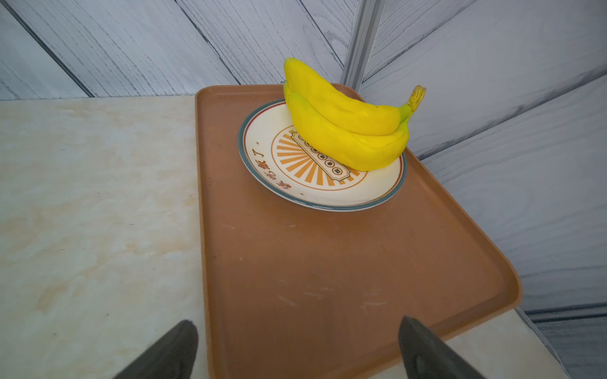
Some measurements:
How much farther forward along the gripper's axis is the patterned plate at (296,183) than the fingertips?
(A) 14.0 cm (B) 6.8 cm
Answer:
A
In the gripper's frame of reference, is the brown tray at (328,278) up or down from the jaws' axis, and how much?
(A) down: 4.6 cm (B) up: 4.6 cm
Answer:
A
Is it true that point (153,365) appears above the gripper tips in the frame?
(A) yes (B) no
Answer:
B
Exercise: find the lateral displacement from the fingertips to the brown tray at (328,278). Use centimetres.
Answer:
right: 1.8 cm
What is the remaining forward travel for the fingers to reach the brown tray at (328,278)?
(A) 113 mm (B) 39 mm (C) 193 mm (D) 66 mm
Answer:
D
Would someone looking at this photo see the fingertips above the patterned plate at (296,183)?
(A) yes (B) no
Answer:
B
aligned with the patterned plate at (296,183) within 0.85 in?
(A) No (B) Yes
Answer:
B
